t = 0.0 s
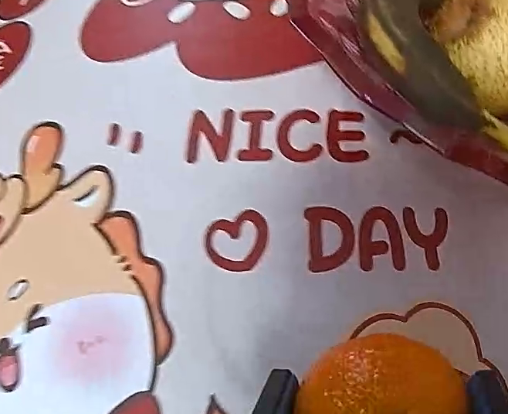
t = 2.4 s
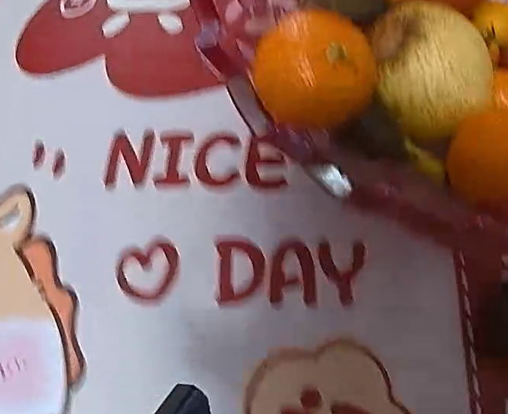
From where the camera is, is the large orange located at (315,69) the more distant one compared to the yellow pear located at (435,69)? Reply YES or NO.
NO
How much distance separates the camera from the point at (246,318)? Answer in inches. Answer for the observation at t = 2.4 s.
8.1
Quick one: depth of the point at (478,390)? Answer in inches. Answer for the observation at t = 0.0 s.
3.6
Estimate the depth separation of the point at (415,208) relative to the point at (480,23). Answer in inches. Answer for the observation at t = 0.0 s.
1.2
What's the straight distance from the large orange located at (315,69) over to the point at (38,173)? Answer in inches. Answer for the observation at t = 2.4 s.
6.1
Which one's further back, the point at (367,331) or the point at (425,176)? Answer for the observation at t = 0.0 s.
point at (425,176)
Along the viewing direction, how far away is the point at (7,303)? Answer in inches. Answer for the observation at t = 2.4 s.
8.0
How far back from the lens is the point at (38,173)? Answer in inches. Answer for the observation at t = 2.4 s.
9.1
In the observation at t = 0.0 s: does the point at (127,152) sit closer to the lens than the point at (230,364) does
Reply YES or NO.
NO
